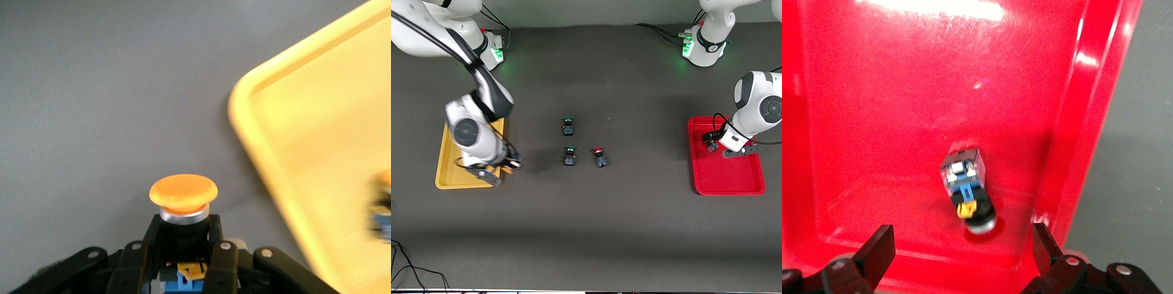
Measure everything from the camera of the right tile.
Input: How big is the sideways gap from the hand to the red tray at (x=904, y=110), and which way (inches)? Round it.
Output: Left by 2 in
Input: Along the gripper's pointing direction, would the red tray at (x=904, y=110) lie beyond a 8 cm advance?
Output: Nope
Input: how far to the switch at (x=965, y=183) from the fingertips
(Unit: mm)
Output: 41 mm
